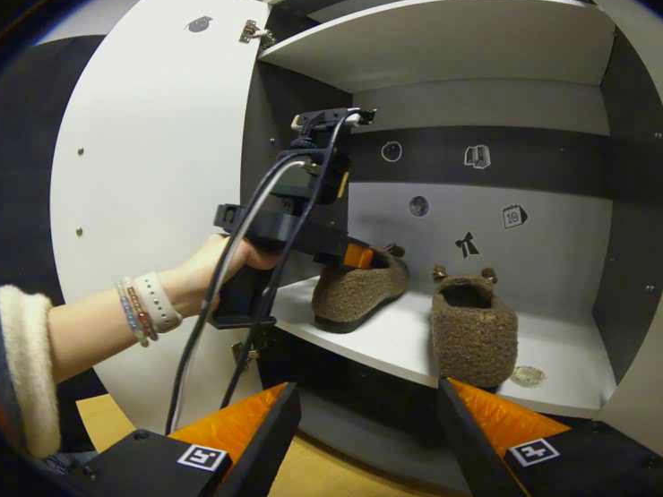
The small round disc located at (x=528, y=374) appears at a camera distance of 7.9 in.
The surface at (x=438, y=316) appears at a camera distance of 8.4 in.
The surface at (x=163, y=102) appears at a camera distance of 10.7 in.
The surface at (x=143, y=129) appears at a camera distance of 10.3 in.
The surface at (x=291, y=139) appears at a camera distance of 18.2 in.
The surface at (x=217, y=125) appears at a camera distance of 13.5 in.
